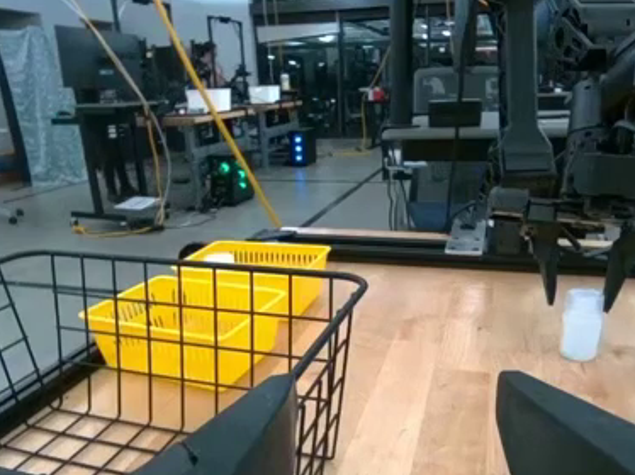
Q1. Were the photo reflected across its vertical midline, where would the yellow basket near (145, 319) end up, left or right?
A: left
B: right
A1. B: right

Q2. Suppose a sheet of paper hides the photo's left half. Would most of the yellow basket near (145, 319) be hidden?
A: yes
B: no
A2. A: yes

